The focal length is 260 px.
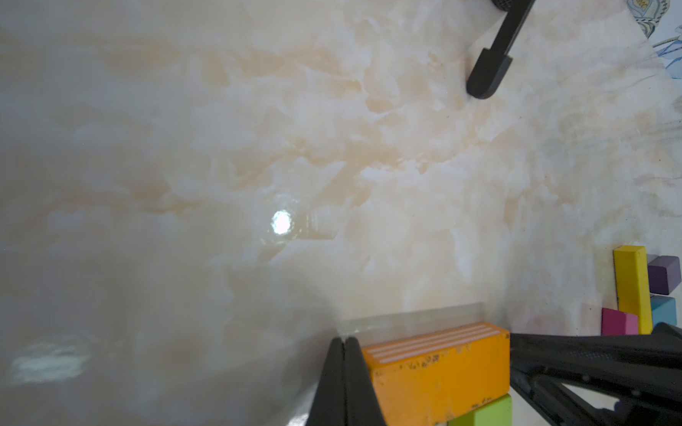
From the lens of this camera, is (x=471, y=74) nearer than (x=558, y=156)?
Yes

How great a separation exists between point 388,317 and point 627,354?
118 millimetres

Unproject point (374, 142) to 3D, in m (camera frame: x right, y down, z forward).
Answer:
(0.015, -0.029, 0.110)

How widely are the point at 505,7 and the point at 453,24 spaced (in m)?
0.05

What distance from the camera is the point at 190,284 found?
7.7 cm

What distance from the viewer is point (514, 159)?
0.16 m

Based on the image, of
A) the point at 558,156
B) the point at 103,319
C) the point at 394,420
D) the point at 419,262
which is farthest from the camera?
the point at 558,156

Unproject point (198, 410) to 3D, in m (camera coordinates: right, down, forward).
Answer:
(-0.042, 0.054, 0.078)

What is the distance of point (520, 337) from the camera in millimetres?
136

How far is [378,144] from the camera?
111mm

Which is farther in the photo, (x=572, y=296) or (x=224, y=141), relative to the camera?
(x=572, y=296)

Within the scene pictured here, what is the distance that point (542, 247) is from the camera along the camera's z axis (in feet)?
0.57

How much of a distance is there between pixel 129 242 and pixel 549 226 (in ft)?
0.77

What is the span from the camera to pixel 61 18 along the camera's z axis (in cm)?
6.5

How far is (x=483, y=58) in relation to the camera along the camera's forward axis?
13.0 cm

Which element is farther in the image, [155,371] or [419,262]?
[419,262]

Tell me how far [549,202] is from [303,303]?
7.46 inches

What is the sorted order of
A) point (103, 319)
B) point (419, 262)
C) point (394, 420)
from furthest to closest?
point (419, 262)
point (394, 420)
point (103, 319)

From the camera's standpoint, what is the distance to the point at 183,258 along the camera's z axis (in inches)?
3.01

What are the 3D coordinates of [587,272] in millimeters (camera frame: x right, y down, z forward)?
(205, 46, 210)

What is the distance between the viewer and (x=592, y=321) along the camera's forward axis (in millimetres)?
211

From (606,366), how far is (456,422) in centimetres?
7.1

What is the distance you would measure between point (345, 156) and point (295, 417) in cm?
9.1
